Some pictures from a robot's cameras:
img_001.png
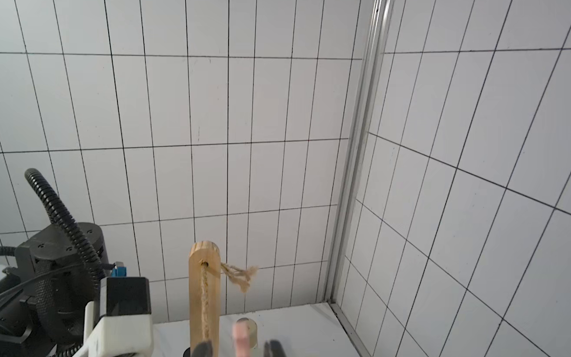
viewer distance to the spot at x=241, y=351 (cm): 8.4
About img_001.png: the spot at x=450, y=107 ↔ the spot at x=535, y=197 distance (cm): 17.8
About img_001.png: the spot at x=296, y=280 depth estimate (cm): 85.6
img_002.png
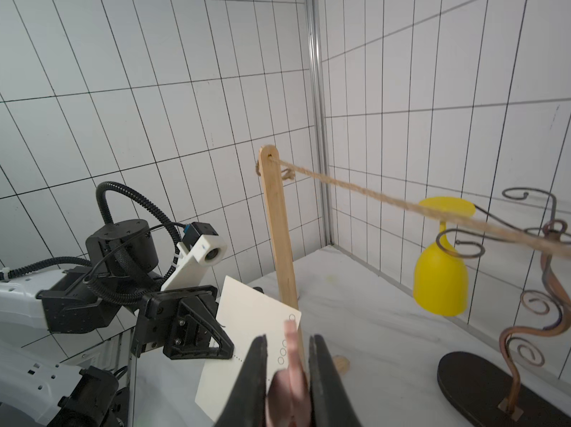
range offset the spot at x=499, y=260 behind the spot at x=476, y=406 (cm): 7.9
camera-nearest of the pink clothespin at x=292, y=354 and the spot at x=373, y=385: pink clothespin at x=292, y=354
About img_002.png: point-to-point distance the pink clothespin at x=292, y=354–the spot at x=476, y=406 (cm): 52.8
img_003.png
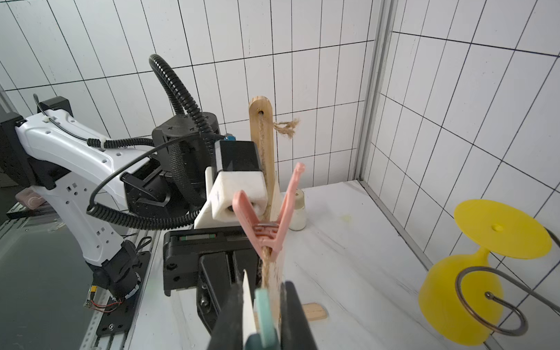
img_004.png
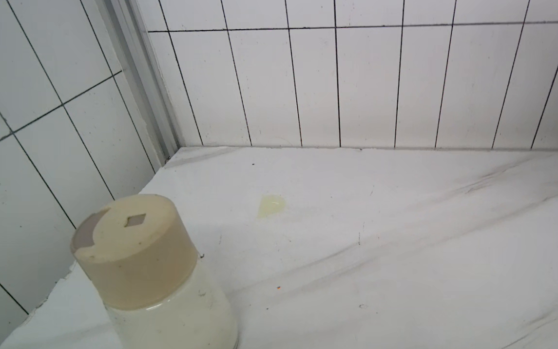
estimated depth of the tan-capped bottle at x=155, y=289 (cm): 17.0
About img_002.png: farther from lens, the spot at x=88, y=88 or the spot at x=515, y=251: spot at x=88, y=88
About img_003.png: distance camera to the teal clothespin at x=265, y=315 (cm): 8.0
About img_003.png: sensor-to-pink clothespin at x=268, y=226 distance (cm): 13.0
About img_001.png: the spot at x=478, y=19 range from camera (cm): 48.5
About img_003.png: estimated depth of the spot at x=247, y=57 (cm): 62.2
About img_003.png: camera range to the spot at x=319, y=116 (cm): 77.3
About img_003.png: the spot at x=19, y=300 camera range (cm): 55.1
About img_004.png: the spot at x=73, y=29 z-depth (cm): 43.5
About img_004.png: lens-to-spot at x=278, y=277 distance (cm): 26.8
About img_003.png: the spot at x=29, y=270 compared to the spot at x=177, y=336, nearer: spot at x=177, y=336
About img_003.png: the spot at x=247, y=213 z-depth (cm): 12.4
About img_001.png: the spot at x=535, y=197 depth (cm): 41.8
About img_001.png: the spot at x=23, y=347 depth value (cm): 22.1
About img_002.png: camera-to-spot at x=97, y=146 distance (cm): 57.2
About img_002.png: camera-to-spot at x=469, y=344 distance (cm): 51.8
